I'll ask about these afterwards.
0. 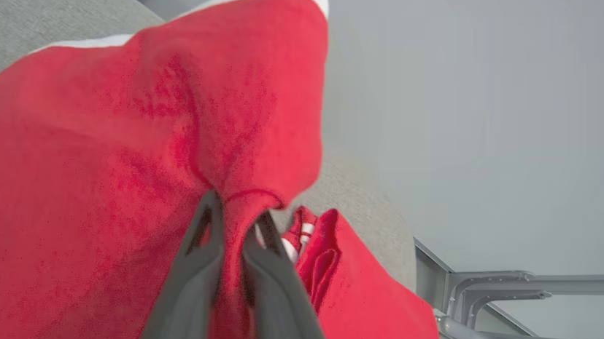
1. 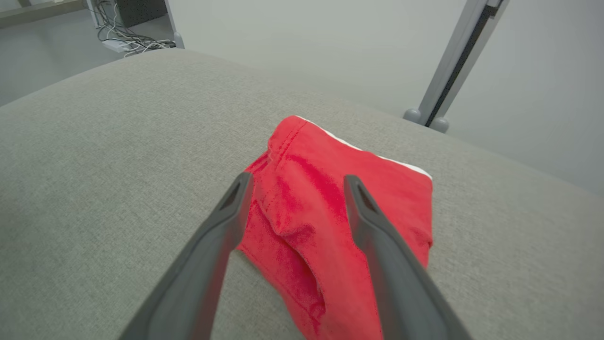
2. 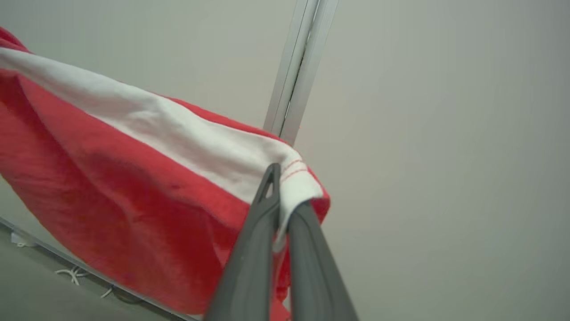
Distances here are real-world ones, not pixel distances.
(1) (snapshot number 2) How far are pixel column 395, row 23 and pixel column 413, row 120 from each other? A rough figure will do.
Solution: 176 mm
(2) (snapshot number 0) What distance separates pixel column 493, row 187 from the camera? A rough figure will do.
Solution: 750 mm
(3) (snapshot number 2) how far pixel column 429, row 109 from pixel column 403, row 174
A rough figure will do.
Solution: 131 mm
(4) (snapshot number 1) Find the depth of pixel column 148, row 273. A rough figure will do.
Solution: 176 mm
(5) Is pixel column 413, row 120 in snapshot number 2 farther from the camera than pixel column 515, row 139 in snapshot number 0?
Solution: no
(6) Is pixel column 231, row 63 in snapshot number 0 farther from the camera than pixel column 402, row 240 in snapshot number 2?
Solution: no
